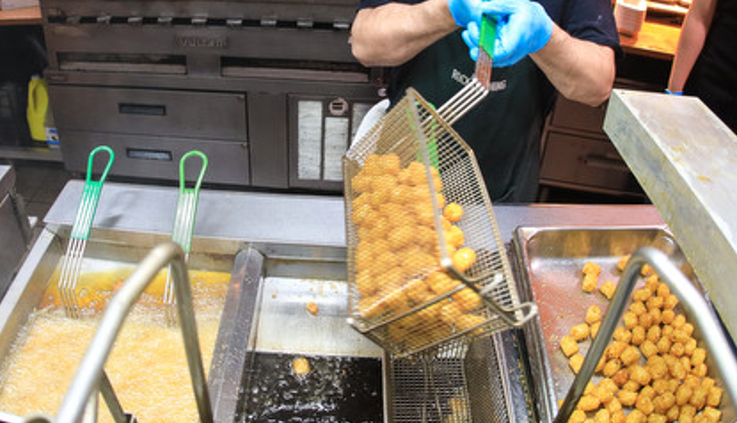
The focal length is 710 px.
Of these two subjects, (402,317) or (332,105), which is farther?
(332,105)

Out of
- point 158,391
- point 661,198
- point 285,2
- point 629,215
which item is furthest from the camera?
point 285,2

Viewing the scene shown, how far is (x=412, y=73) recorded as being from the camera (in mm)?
2337

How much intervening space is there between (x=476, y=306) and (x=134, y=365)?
0.90 meters

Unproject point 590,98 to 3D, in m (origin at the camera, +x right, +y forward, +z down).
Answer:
(0.65, 2.10, -0.34)

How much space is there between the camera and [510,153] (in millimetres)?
2372

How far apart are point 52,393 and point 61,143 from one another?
278 cm

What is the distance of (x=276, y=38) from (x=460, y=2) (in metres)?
2.04

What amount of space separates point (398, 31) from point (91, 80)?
2.47 meters

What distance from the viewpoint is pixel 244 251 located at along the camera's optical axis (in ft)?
6.24

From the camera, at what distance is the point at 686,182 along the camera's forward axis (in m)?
1.21

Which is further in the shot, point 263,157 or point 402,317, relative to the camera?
point 263,157

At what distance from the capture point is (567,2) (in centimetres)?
217

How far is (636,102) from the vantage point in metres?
1.42

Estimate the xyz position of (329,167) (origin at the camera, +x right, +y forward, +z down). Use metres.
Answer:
(-0.23, 4.10, -0.26)

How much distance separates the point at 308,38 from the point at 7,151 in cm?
218

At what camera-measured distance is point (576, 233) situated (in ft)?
6.51

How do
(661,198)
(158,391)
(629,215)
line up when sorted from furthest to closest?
(629,215)
(158,391)
(661,198)

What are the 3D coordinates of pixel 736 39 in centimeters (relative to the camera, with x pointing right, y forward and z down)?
(158, 308, -75)

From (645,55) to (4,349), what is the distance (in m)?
3.20

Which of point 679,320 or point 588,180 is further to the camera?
point 588,180

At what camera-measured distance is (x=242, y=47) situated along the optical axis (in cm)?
368

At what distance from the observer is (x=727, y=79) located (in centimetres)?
315
